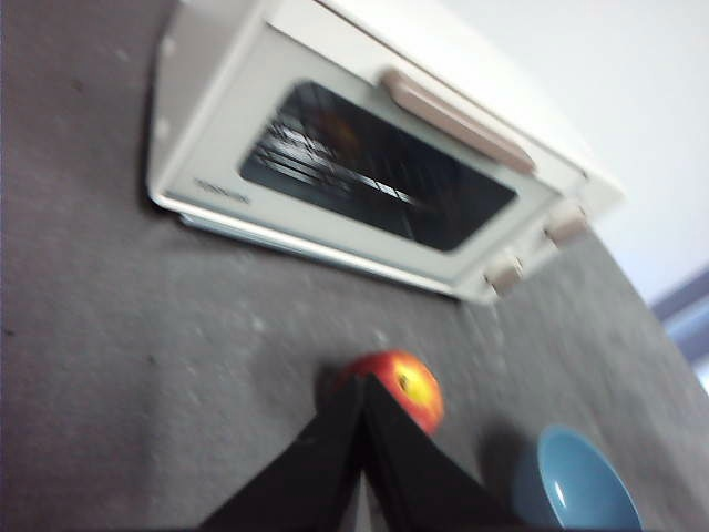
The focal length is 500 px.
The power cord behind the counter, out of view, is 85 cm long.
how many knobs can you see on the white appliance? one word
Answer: two
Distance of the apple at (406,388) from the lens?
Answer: 33.7 cm.
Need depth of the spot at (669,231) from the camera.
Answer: 129.9 cm.
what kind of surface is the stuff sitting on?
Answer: dark grey speckled countertop
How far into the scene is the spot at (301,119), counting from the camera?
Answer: 32.6 cm.
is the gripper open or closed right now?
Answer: looks closed
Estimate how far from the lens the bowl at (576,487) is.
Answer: 45.5 cm.
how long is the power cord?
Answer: 85 cm
